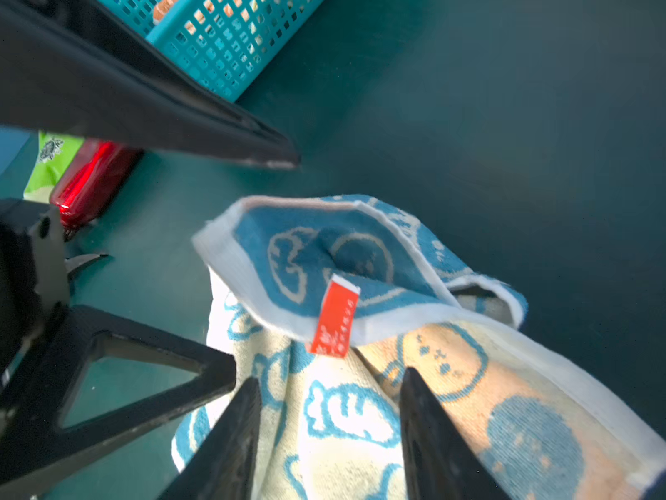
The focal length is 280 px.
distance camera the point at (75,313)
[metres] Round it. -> Around 0.10 m
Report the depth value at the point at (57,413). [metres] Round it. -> Around 0.08 m
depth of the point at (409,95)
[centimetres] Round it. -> Around 22 cm
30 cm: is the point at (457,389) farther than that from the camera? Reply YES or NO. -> NO
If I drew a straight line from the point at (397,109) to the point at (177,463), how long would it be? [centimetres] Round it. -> Around 29 cm
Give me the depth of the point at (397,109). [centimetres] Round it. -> Around 22 cm
